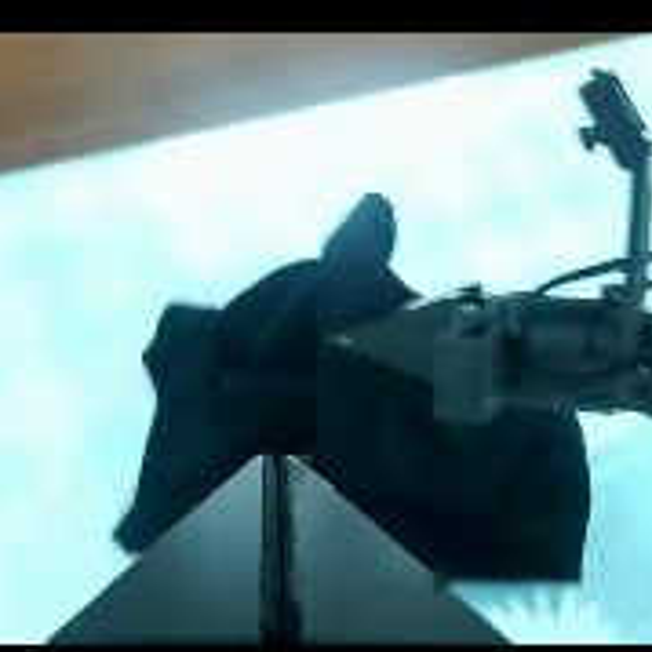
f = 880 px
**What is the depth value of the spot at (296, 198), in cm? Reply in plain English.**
Close to 72 centimetres.

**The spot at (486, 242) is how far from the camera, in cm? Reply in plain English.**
I'd estimate 75 centimetres.

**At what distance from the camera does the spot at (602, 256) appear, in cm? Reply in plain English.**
The depth is 77 centimetres.

